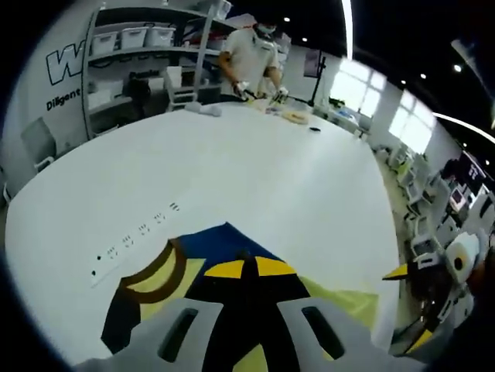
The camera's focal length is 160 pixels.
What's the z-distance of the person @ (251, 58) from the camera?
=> The depth is 1.01 m.
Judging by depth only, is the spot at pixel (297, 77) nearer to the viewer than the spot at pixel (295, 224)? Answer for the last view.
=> No.
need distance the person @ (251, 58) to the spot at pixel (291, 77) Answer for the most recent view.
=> About 4.05 m apart.
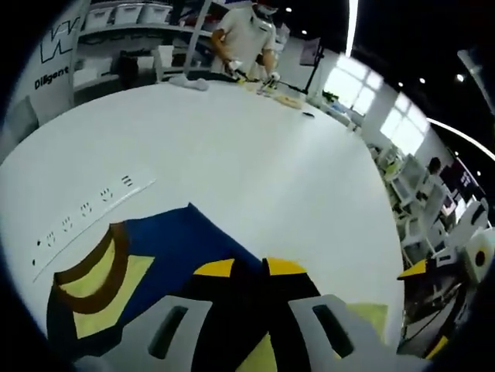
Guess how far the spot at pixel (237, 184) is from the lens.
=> The camera is 0.28 m from the spot at pixel (237, 184).
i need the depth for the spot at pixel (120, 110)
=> About 0.35 m.
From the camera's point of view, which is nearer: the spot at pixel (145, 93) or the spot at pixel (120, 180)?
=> The spot at pixel (120, 180).
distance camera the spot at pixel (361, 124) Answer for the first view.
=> 4.23 m.
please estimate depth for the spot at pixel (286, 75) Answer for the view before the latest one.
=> Somewhere near 4.13 m.
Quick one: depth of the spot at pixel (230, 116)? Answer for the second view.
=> That's 0.50 m.
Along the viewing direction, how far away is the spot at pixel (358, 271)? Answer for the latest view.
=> 0.22 m, roughly.
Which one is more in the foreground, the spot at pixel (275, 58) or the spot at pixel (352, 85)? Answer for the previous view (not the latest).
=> Looks like the spot at pixel (275, 58).
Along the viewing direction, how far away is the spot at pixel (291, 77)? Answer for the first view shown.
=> Roughly 4.11 m from the viewpoint.
